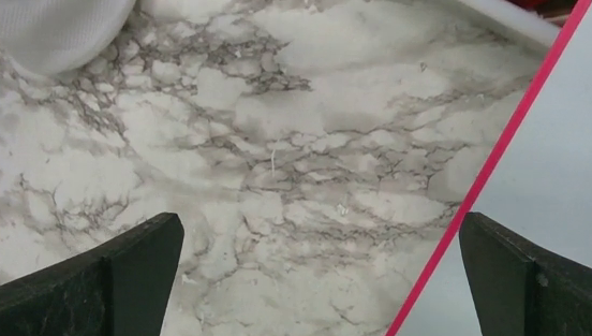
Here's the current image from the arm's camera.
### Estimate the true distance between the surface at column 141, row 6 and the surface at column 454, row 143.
Approximately 37.5 cm

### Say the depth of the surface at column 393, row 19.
Approximately 42.3 cm

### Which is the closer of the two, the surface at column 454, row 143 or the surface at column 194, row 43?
The surface at column 454, row 143

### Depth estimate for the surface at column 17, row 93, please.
Approximately 56.5 cm

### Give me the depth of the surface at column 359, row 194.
Approximately 39.8 cm

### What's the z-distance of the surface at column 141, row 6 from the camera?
Approximately 53.1 cm

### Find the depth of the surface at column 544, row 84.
Approximately 22.1 cm

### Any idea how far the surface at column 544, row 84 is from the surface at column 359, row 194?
Approximately 20.0 cm

